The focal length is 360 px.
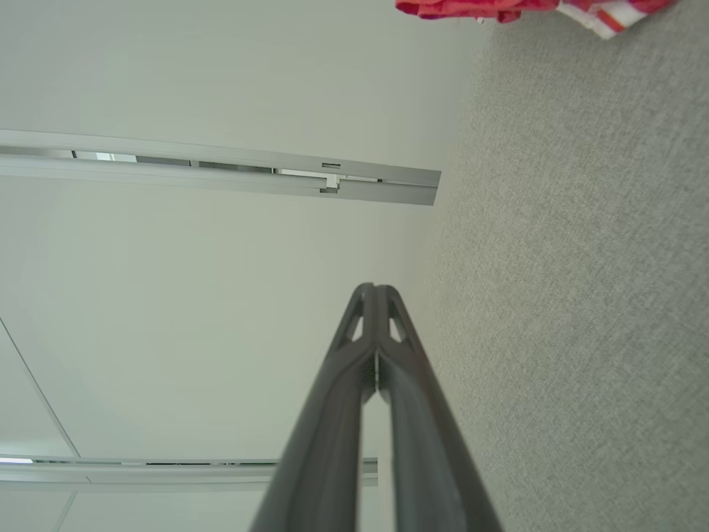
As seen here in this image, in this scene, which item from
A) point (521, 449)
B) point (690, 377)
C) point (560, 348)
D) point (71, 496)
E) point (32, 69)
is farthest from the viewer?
point (71, 496)

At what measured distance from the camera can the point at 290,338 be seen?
2.764ft

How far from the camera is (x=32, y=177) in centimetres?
62.5

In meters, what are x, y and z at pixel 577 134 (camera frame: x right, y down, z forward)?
(0.112, -0.066, 0.179)

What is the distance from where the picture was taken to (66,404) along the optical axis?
3.025ft

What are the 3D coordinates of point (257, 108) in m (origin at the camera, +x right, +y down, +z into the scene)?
(-0.156, -0.254, 0.594)

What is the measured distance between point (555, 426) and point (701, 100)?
0.16 m

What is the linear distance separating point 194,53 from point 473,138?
1.531 feet

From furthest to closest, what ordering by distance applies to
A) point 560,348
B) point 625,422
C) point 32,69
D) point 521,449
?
1. point 32,69
2. point 521,449
3. point 560,348
4. point 625,422

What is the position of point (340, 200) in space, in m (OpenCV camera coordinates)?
(-0.025, -0.120, 0.679)

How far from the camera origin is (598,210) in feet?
0.54

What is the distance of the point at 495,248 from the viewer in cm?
25.3

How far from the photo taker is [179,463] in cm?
108.0

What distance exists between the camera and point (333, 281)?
0.77 meters

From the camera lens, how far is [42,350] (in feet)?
2.71

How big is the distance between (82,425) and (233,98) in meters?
0.95

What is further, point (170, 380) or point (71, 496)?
point (71, 496)

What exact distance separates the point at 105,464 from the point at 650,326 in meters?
1.37

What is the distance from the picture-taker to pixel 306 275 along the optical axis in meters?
0.76

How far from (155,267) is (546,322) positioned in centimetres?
72.9

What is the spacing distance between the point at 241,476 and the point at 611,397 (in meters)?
1.19

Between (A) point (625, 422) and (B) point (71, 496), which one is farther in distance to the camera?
(B) point (71, 496)
